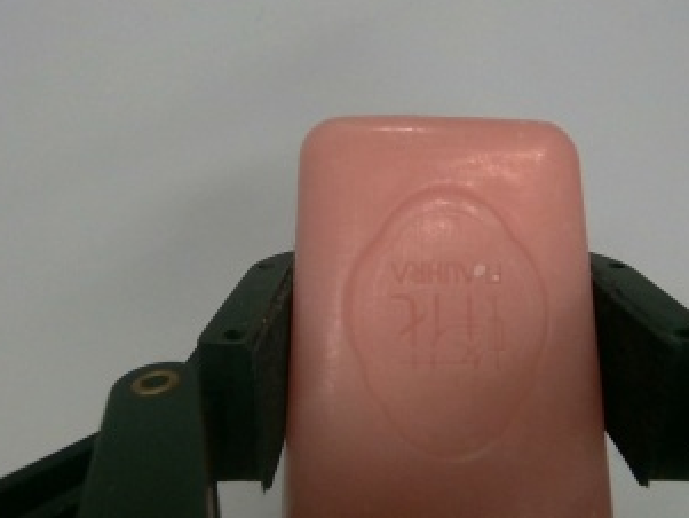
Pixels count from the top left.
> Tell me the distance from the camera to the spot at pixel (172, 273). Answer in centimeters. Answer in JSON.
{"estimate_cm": 17.7}
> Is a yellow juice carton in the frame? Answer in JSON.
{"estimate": false}
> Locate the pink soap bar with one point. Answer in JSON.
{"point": [447, 328]}
